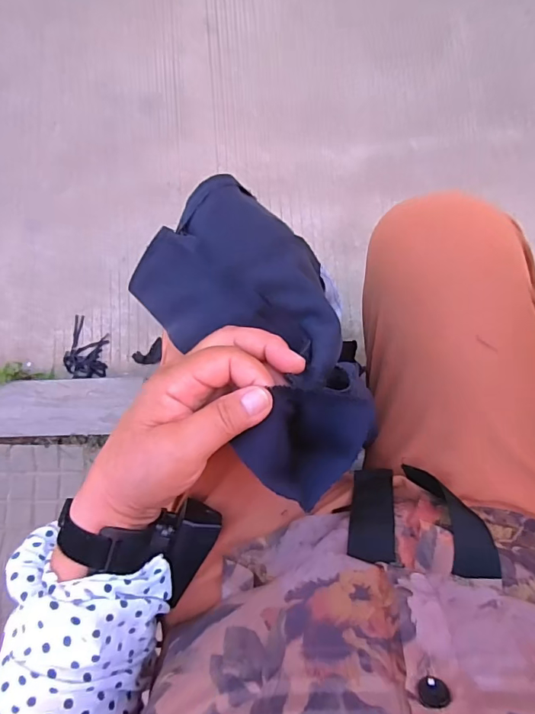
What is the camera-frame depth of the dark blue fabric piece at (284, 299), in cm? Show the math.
Edges: (182, 213), (351, 468)
Physical size parallel to the image plane ≈ 21.5 cm
Size in the image = √((351 − 182)² + (468 − 213)²) = 306 px
Focal length ≈ 450 px
Distance = focal length × physical size ÷ size in the image = 450 × 21.5 ÷ 306 = 31.6 cm
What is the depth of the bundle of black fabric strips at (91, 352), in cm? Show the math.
Edges: (83, 315), (83, 378)
Physical size parallel to the image plane ≈ 13.4 cm
Size in the image = 378 − 315 = 63 px
Distance = focal length × physical size ÷ size in the image = 450 × 13.4 ÷ 63 = 95.7 cm
